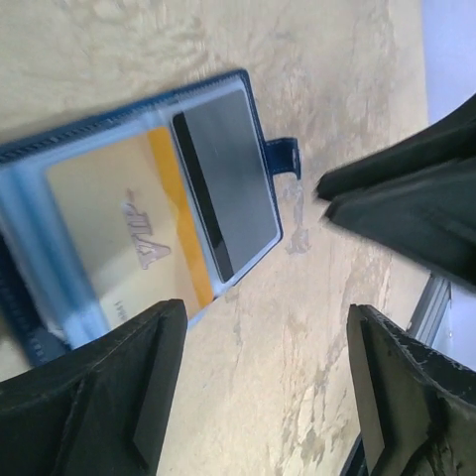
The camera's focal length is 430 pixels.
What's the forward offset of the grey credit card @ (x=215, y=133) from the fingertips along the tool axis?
about 9.5 centimeters
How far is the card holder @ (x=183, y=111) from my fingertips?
about 9.9 centimeters
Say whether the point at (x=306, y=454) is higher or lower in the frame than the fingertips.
lower
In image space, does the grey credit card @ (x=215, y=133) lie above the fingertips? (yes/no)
yes
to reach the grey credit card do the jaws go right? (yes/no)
no
